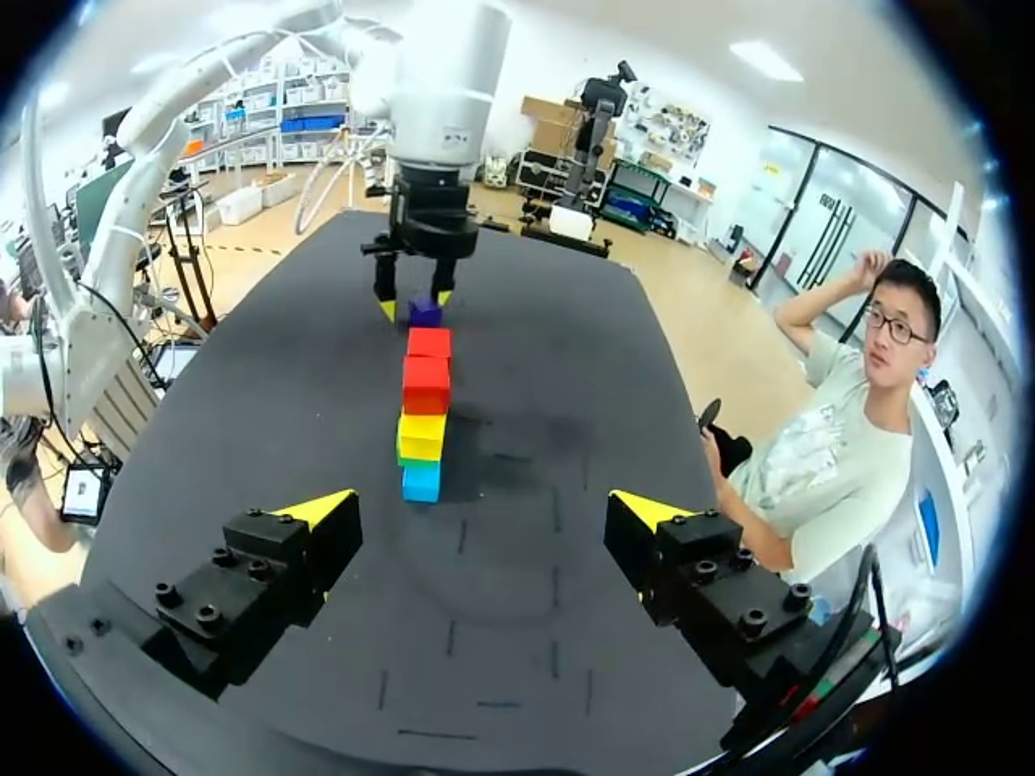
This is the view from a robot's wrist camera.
<question>If you set aside whichever of the yellow cube near [422, 432] and the small purple cube near [426, 314] is farther from the camera, is the small purple cube near [426, 314] what remains?</question>
<answer>no</answer>
<question>Suppose one were moved onto the camera's line of sight to the other, both keeping their distances. Which of the yellow cube near [422, 432] or the small purple cube near [426, 314] would do the blocking?</question>
<answer>the yellow cube</answer>
<question>Treating the image as a 2D array with row 0 at the bottom, is the yellow cube near [422, 432] in a lower-numbered row than the small purple cube near [426, 314]?</question>
<answer>yes</answer>
